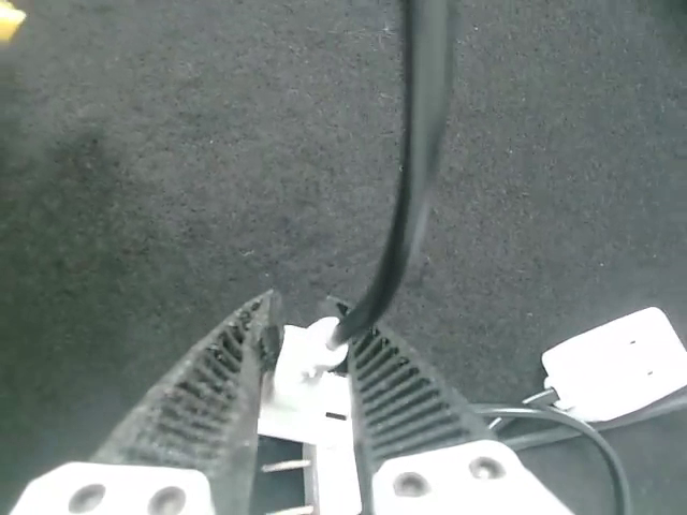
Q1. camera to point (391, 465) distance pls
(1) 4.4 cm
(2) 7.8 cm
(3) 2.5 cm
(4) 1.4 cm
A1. 2

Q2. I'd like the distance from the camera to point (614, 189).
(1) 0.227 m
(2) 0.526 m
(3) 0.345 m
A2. 1

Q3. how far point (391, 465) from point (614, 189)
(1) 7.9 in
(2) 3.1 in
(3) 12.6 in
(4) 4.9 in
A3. 1

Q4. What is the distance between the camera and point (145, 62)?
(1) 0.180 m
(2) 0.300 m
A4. 1

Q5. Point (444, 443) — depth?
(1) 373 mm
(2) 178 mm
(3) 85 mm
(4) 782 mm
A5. 3

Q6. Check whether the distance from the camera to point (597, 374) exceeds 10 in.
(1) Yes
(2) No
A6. 2

